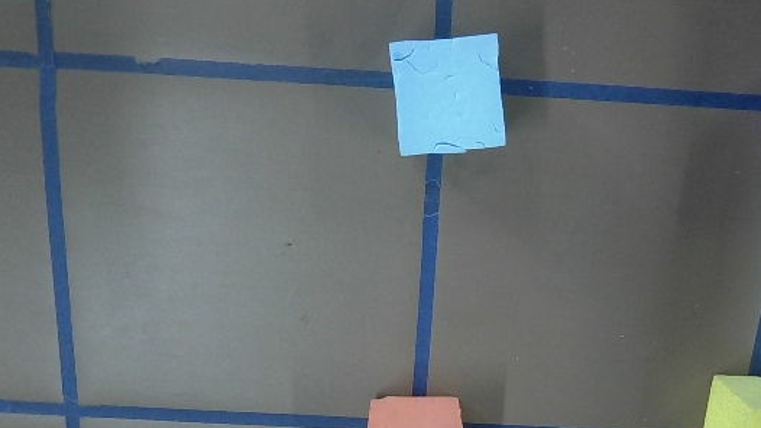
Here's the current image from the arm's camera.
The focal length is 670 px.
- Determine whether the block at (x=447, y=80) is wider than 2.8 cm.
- yes
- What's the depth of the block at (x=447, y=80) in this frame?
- Close to 36.3 cm.
